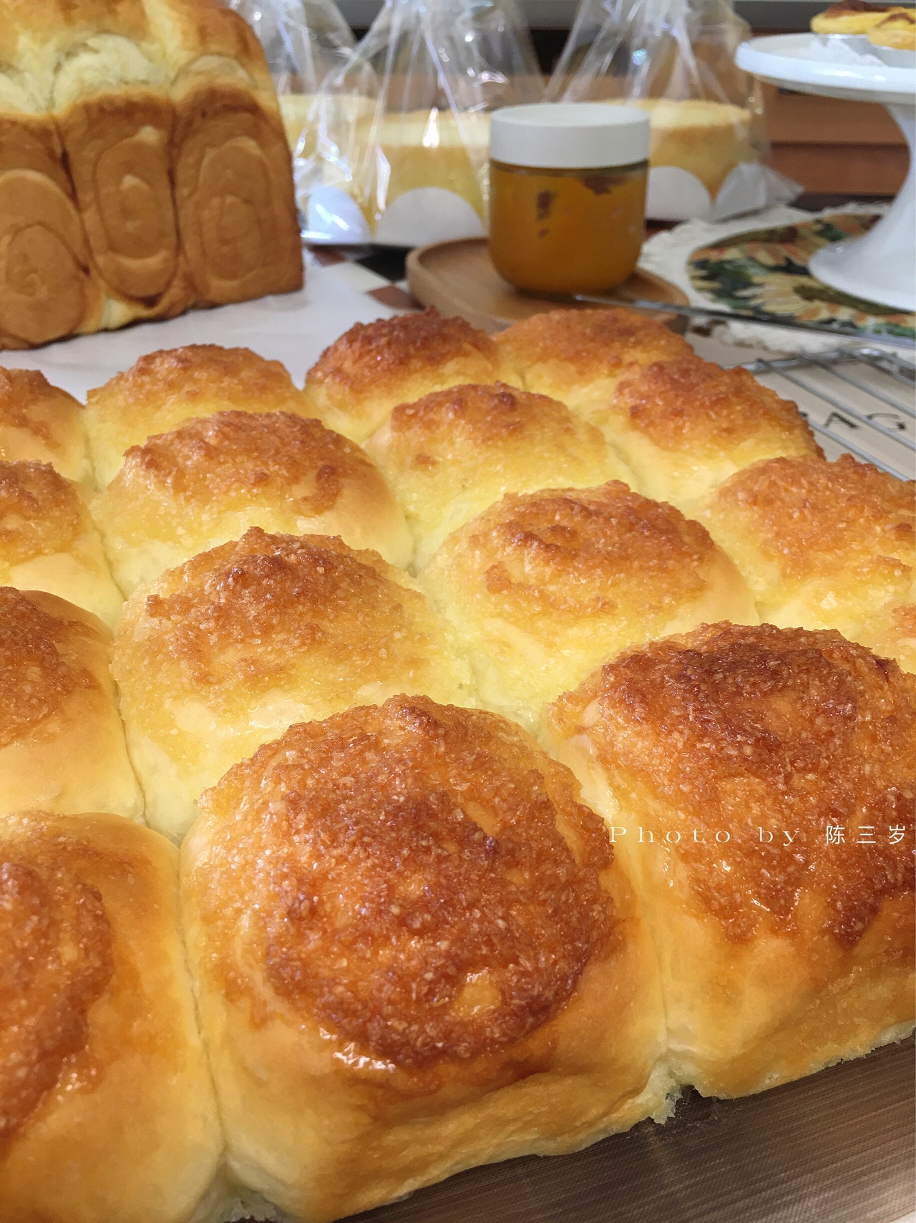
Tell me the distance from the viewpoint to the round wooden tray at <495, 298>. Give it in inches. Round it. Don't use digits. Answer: Thirty inches
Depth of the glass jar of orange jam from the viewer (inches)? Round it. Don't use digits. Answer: Twenty-eight inches
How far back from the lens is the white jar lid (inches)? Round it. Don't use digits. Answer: Twenty-eight inches
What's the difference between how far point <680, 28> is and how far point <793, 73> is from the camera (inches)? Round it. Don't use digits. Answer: Eight inches
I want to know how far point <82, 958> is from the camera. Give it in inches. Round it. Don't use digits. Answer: Sixteen inches
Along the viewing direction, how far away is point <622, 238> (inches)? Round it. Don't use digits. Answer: Twenty-nine inches
